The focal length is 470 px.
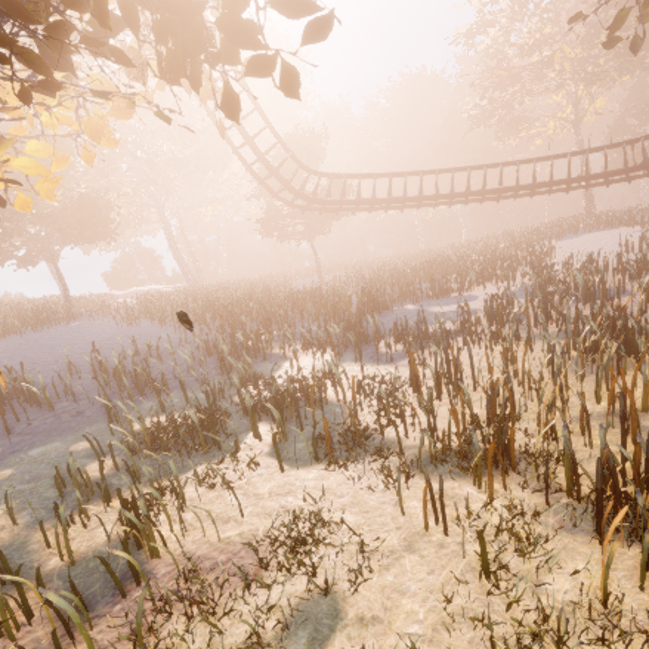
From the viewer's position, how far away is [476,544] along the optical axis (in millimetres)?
5851

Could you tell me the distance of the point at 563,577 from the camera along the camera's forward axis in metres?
5.00

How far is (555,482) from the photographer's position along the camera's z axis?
660 centimetres

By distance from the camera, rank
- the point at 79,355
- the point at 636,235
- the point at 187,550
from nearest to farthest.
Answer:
the point at 187,550
the point at 79,355
the point at 636,235

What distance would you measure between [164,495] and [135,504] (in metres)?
0.85

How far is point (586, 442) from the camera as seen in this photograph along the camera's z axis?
7678mm

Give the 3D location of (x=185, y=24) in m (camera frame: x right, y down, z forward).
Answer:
(-1.32, -2.86, 5.05)

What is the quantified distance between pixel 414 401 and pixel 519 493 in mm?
4297

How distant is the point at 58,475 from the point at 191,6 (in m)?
8.38

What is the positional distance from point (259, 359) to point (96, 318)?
20.6 meters

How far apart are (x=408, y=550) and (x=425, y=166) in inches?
3181

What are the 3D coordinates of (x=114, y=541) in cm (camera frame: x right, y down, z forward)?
(-334, 351, 748)

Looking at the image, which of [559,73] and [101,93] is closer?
[101,93]

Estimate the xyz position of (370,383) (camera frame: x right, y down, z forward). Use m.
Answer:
(1.26, 1.65, 12.55)

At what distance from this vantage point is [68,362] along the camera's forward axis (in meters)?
17.8

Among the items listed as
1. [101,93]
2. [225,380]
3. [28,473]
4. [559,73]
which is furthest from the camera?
[559,73]

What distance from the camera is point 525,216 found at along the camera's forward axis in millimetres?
77979

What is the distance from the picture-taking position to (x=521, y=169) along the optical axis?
67.2 m

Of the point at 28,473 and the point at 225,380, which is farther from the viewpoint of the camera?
the point at 225,380

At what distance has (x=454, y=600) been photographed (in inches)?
198

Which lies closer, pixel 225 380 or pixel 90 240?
pixel 225 380

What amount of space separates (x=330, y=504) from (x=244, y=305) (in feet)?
61.8

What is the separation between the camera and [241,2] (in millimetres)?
5052
